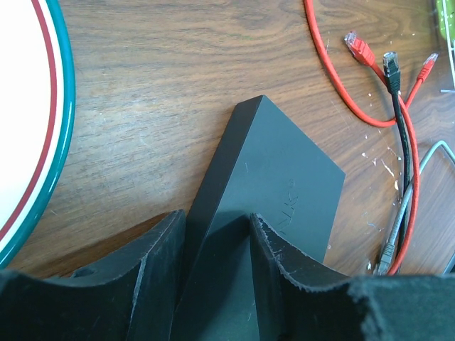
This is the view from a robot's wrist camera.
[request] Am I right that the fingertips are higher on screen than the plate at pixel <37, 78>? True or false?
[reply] False.
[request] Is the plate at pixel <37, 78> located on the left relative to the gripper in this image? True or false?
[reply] True.
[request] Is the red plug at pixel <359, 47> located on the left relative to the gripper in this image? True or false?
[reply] False.
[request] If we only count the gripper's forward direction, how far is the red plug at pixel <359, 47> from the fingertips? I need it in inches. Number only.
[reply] 7.4
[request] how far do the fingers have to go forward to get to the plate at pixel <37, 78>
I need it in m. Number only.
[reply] 0.010
